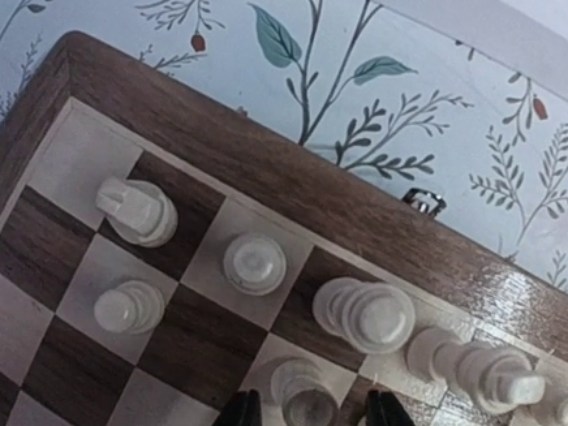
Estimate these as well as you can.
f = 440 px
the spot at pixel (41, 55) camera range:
161 millimeters
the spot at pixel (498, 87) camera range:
174 millimeters
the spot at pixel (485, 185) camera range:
167 millimeters
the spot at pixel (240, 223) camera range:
134 millimeters
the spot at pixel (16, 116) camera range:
133 millimeters
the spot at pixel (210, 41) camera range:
167 millimeters
